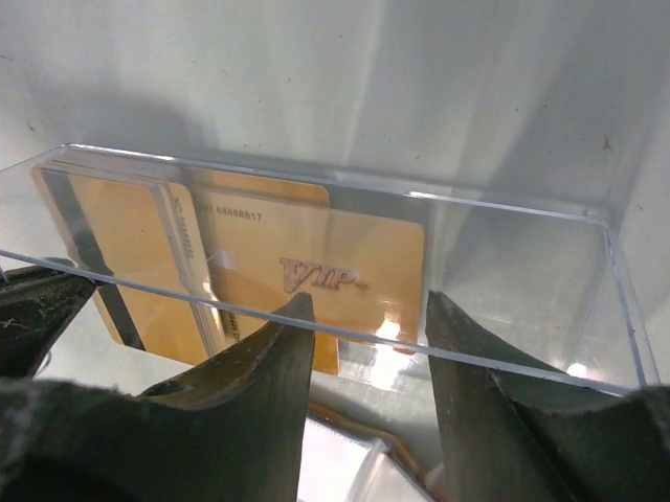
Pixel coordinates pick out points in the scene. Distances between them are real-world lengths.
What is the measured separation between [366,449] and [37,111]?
0.199m

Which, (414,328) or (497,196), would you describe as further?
(414,328)

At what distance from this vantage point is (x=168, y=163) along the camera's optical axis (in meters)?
0.166

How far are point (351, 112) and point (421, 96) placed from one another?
0.021m

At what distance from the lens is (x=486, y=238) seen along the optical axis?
13.4cm

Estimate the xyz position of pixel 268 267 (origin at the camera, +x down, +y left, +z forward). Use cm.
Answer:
(0.6, 2.2, 15.6)

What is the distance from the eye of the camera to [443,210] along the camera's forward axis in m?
0.134

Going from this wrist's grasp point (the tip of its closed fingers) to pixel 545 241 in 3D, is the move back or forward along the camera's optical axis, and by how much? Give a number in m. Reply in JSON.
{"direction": "back", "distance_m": 0.022}

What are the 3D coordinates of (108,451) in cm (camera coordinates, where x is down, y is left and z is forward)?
(1.8, 2.1, 4.3)

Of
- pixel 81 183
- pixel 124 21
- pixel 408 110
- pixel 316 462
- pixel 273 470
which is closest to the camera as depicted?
pixel 273 470

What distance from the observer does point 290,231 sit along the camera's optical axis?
0.487ft

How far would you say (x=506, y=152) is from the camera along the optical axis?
11.7 cm

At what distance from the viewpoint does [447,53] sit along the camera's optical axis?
10.9cm

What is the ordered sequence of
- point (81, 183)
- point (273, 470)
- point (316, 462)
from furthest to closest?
point (316, 462), point (81, 183), point (273, 470)

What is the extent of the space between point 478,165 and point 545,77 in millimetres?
28

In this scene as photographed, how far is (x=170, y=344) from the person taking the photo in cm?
19.7

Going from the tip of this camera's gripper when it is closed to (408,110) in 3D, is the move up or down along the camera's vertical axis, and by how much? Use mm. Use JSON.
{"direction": "up", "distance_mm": 56}

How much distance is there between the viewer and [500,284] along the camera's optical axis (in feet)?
0.462

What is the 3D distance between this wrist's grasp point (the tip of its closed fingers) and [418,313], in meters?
0.016

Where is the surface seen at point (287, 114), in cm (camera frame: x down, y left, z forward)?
(-4.1, 1.4, 13.7)

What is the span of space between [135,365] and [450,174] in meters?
0.225

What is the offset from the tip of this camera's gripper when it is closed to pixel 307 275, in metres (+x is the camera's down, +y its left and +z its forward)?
(-0.010, 0.021, 0.003)

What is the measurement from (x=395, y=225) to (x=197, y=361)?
11.1 centimetres

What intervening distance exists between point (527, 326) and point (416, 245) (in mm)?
48

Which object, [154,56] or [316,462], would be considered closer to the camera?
[154,56]

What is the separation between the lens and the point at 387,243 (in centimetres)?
14.1

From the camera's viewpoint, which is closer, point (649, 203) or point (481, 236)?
point (649, 203)
